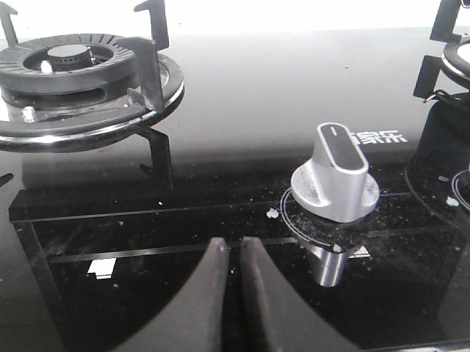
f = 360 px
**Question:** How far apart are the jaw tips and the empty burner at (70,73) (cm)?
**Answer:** The fingertips are 23.8 cm from the empty burner at (70,73).

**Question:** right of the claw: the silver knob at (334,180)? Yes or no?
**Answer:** yes

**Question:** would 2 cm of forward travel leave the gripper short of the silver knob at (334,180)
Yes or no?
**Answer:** yes

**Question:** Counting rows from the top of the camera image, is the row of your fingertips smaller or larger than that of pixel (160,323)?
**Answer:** The row number is smaller for the fingertips.

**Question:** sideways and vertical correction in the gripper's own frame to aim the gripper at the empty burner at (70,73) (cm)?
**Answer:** To line the gripper up with the empty burner at (70,73) in its own frame, it should move 12.7 cm left and 3.6 cm up.

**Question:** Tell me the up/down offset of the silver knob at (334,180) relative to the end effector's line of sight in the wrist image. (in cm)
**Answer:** A correction of 0.6 cm up.

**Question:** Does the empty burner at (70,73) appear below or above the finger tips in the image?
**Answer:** In the image, the empty burner at (70,73) is above the finger tips.

